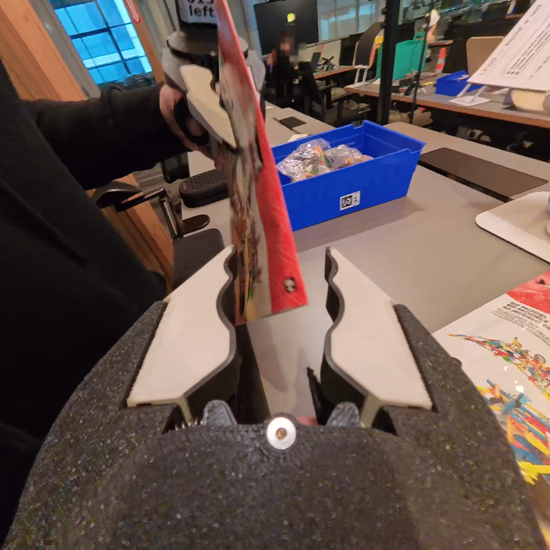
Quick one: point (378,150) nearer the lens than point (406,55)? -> yes
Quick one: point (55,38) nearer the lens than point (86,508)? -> no
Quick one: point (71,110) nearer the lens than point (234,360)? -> no
